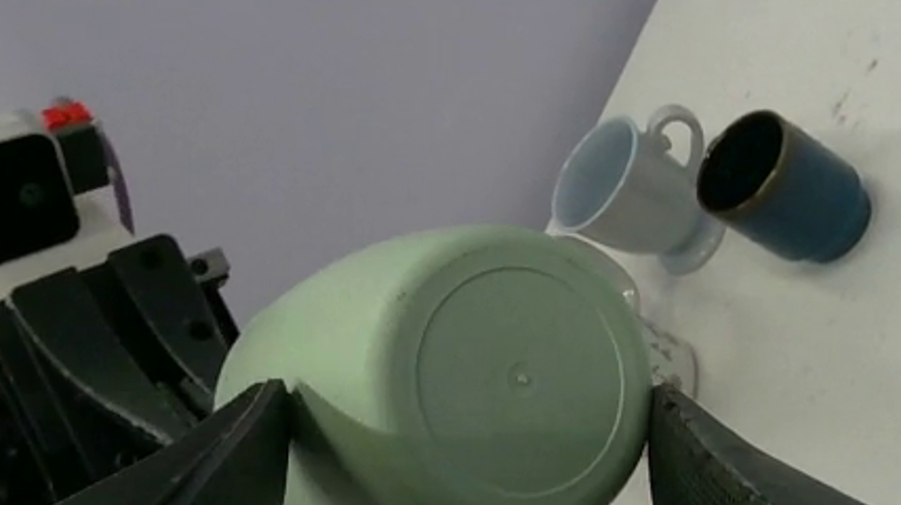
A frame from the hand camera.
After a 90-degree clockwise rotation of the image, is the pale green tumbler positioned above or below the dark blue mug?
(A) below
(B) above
(B)
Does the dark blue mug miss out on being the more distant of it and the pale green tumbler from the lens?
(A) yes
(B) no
(B)
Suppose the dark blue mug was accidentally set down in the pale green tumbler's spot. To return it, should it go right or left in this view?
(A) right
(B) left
(A)
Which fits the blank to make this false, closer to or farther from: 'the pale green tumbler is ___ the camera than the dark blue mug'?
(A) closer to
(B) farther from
(B)
